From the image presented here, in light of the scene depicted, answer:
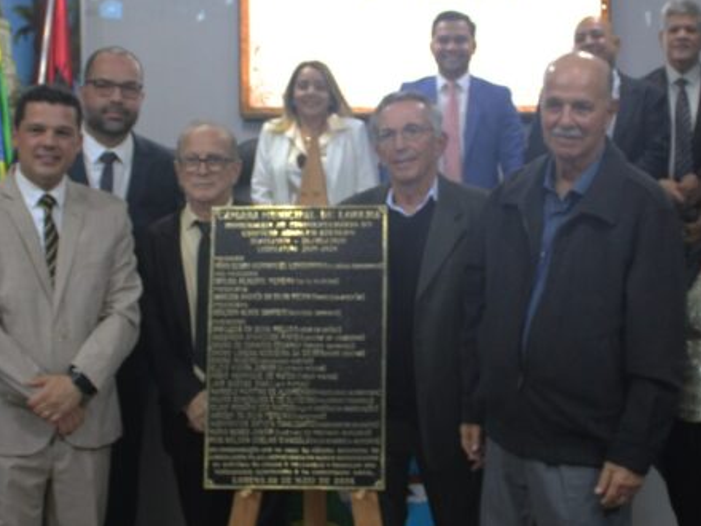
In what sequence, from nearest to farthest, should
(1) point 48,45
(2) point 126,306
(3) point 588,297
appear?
(3) point 588,297 < (2) point 126,306 < (1) point 48,45

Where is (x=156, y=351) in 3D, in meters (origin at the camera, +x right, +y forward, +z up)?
(-0.57, 3.61, -0.26)

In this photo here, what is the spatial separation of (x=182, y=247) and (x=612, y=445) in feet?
4.62

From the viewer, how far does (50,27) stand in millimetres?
6294

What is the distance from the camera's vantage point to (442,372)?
3.35 m

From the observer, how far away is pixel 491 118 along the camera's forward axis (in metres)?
5.05

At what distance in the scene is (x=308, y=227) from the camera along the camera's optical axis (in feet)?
10.8

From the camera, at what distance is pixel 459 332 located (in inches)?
131

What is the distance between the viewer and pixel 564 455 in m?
2.98

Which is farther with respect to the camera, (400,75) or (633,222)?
(400,75)

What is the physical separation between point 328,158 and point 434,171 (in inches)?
46.2

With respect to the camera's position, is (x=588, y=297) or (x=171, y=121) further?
(x=171, y=121)

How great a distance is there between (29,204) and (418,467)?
1339mm

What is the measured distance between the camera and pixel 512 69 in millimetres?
6615

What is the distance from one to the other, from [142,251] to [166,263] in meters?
0.12

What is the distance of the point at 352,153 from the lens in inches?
183

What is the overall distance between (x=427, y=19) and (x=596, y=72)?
3795 millimetres

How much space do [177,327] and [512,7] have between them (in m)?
3.67

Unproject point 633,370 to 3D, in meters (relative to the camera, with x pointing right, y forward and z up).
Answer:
(0.67, 2.92, -0.26)

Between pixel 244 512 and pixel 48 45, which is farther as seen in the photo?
pixel 48 45

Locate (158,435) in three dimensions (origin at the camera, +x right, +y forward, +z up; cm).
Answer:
(-61, 388, -55)

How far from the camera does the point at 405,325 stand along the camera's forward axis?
344cm

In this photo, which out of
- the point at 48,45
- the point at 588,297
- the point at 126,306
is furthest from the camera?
the point at 48,45
